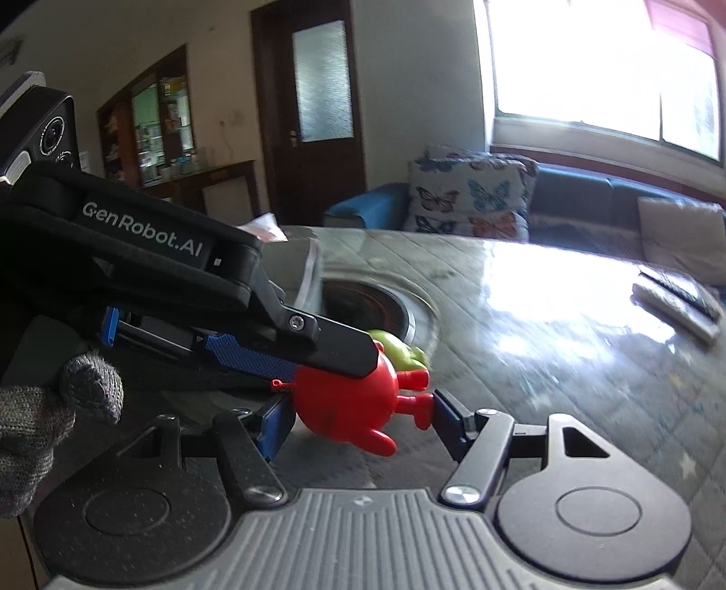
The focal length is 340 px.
Comparing how far the surface at x=498, y=440 and the surface at x=534, y=328 are from the camera, the farther is the surface at x=534, y=328.
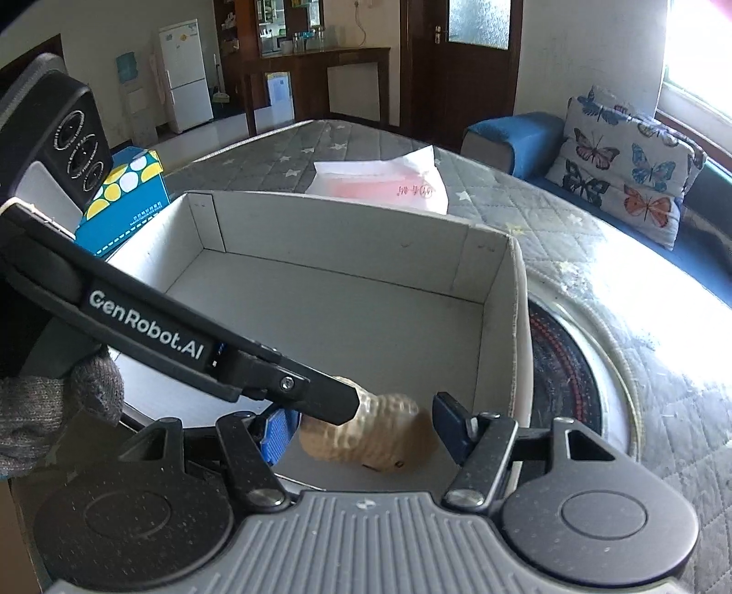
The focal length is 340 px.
Comparing how far the surface at x=122, y=129 and the surface at x=404, y=363 are from the camera, the farther is the surface at x=122, y=129.
